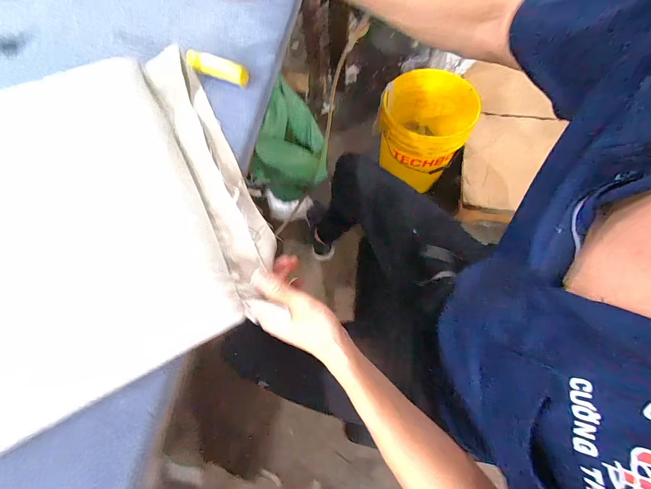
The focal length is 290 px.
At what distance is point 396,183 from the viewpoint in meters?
1.262

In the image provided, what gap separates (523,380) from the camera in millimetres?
230

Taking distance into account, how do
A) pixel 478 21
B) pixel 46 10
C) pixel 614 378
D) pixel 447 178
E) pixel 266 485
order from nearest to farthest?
pixel 614 378 < pixel 478 21 < pixel 46 10 < pixel 266 485 < pixel 447 178

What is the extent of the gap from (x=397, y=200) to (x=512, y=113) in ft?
2.019

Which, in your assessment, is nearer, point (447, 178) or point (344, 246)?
point (344, 246)

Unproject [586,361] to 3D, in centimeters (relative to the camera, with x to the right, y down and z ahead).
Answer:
(16.7, 7.5, 18.7)

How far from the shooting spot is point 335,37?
4.756 feet

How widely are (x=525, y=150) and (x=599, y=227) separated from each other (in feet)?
3.709

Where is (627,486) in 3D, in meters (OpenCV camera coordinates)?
(0.160, 0.128, 0.155)

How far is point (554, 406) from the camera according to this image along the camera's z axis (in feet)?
0.653

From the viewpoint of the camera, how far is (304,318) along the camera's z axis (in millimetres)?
319

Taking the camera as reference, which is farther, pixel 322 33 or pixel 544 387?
pixel 322 33

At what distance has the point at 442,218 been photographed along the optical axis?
4.079 feet

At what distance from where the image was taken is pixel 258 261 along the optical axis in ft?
1.134

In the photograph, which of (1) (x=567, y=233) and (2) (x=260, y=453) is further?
(2) (x=260, y=453)

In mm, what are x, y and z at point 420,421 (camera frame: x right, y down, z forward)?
(113, 209, 346)

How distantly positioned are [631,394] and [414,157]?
97.6cm

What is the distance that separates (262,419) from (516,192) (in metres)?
1.182

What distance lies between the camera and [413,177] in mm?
1255

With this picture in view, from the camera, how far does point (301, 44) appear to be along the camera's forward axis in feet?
4.799

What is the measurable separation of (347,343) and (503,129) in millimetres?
1290

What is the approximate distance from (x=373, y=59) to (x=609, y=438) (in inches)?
70.15

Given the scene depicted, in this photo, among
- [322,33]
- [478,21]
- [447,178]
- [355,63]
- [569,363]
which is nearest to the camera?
[569,363]
